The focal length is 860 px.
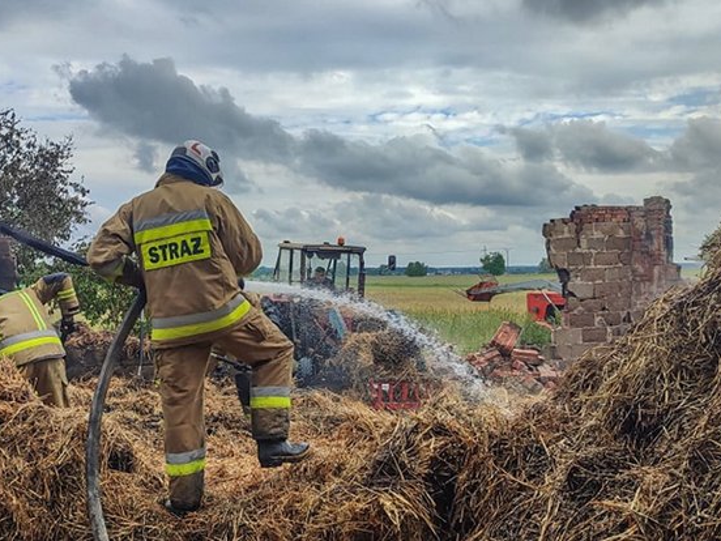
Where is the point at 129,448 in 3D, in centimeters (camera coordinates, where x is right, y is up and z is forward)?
(-139, -107, 510)

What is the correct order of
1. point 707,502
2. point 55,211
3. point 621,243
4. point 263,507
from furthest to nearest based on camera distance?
point 55,211
point 621,243
point 263,507
point 707,502

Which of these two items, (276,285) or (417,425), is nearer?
(417,425)

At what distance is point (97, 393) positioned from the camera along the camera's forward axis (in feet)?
14.6

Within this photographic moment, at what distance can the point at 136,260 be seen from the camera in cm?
472

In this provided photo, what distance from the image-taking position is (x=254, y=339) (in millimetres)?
4617

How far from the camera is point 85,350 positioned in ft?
34.6

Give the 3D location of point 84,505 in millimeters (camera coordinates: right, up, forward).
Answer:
(-1450, -1232, 4432)

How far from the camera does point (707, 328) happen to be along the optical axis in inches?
169

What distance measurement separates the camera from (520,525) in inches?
152

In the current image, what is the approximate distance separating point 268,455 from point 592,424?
1682mm

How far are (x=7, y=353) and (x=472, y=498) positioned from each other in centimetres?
378

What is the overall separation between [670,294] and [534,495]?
1544 mm

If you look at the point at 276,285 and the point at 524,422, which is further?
the point at 276,285

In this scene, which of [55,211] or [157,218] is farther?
[55,211]

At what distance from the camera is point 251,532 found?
421 cm

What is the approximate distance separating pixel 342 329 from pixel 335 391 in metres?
1.28

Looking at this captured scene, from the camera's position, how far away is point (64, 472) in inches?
178

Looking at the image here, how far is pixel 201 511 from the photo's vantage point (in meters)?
4.44

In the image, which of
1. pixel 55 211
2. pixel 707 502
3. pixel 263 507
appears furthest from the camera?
pixel 55 211

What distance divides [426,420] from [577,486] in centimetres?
88

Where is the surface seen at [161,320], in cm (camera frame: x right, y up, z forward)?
(-105, -26, 447)

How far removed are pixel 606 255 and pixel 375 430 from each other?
294 inches
